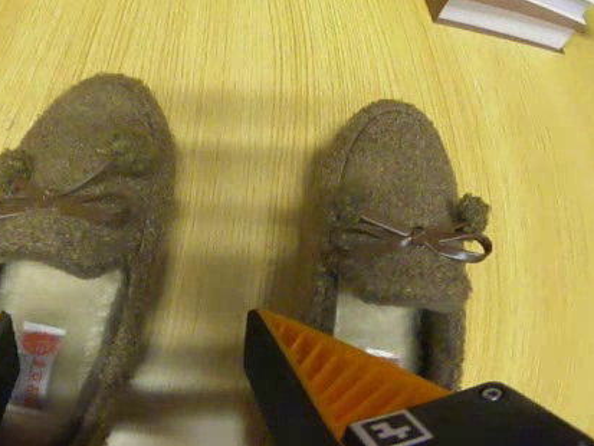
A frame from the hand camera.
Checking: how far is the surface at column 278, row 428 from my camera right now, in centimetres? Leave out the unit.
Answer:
12.2
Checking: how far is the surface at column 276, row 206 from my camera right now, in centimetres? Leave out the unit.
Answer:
27.0
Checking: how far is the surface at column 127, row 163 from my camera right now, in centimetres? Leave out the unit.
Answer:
19.0
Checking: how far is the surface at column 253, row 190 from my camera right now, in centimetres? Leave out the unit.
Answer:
27.1
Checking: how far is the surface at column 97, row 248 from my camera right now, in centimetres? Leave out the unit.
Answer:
16.7
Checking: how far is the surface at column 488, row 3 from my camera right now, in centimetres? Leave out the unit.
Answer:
35.0
